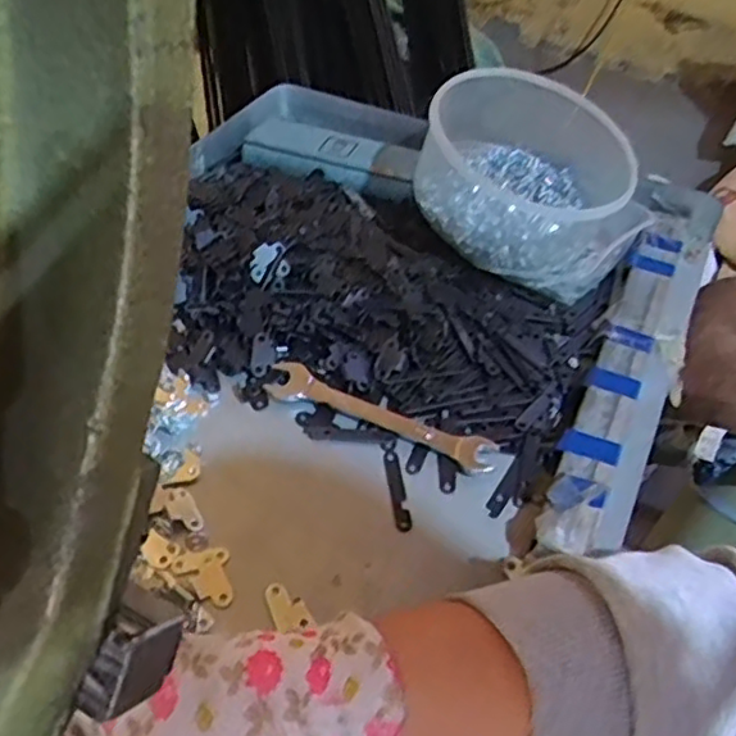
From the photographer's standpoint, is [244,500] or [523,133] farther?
[523,133]

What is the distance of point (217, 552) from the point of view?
1.297 ft

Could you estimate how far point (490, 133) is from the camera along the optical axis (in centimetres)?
62.8

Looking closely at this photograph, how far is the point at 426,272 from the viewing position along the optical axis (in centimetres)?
54.4

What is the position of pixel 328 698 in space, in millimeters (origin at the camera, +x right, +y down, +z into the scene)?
(-13, 112, 260)

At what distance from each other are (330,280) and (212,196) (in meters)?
0.137

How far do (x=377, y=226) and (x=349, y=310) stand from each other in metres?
0.100

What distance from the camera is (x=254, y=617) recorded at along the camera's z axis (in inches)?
14.79

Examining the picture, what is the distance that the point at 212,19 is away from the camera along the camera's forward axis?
162.8 cm

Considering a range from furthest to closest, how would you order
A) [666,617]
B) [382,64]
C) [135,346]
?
1. [382,64]
2. [666,617]
3. [135,346]

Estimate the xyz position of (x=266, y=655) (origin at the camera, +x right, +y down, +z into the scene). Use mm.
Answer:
(-35, 99, 265)

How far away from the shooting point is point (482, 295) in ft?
1.770

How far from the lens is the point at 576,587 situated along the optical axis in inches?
12.18

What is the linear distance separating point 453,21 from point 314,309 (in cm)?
142.7

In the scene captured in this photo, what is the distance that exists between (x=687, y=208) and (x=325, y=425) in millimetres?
338

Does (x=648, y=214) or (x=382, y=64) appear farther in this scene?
(x=382, y=64)

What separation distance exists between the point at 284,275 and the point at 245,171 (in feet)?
0.478

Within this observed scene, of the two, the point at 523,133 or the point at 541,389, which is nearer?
the point at 541,389

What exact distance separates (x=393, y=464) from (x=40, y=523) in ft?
1.008

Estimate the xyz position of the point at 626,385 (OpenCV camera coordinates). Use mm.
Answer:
(156, 10, 462)

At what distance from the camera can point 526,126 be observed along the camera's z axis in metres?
0.612

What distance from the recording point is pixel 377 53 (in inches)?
60.07

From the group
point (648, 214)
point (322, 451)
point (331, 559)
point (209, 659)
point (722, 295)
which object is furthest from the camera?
point (722, 295)
